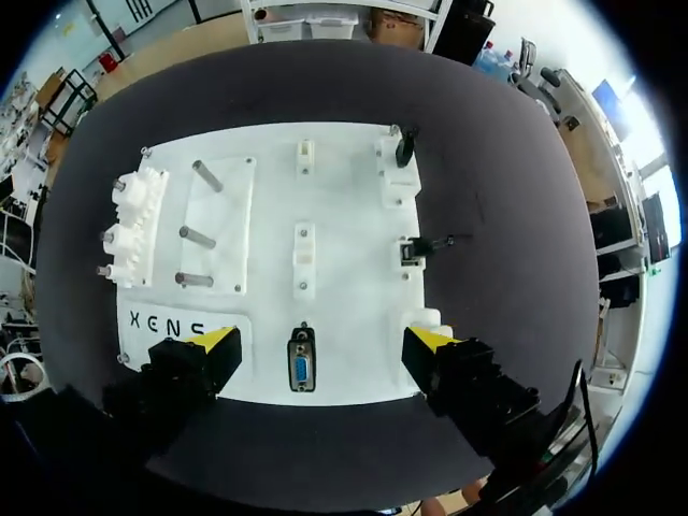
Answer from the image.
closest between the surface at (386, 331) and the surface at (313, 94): The surface at (386, 331).
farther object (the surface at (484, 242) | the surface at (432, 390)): The surface at (484, 242).
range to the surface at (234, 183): 0.175m.
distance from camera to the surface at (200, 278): 0.142m.
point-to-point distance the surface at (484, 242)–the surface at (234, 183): 0.239m.
